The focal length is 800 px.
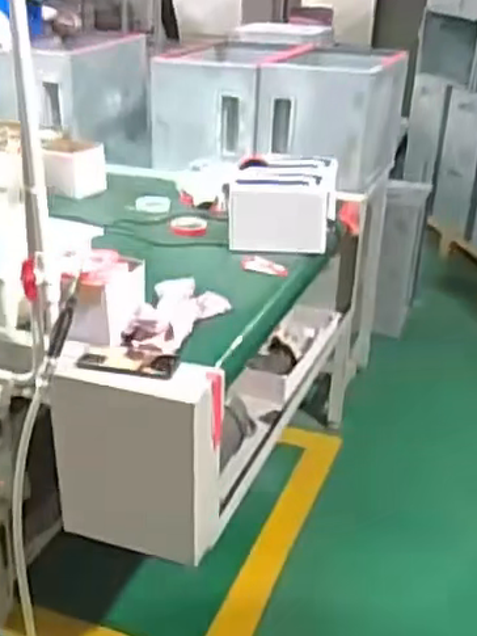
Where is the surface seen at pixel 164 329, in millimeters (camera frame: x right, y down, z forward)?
(-125, 21, 1349)

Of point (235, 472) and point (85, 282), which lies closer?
point (85, 282)

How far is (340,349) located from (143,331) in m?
1.110

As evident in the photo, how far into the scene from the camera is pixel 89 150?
7.009 feet

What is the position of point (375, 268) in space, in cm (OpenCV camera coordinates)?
(45.5, -16.1, 271.6)

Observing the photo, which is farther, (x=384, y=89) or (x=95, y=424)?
(x=384, y=89)

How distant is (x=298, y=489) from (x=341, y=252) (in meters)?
0.644

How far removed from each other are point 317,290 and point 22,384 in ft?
3.452

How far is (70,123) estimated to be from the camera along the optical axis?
8.131ft

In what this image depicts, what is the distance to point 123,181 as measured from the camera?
214.6cm

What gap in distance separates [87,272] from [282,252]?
48.6 cm

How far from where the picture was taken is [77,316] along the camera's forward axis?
4.326ft

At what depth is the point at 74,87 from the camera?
2.430 m

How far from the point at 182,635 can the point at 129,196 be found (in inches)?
43.11

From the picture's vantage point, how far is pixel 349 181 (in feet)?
7.037

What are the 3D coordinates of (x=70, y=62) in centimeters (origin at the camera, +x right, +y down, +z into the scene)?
(-48.8, -73.1, 239.9)

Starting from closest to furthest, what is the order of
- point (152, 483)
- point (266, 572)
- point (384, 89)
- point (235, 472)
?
1. point (152, 483)
2. point (235, 472)
3. point (266, 572)
4. point (384, 89)

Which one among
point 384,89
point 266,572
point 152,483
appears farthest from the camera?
point 384,89

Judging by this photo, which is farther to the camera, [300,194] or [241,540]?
[241,540]

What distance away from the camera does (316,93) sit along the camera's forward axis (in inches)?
84.51

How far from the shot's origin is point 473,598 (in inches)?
74.06

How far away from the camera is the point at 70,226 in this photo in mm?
1512

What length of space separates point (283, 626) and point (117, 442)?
2.359ft
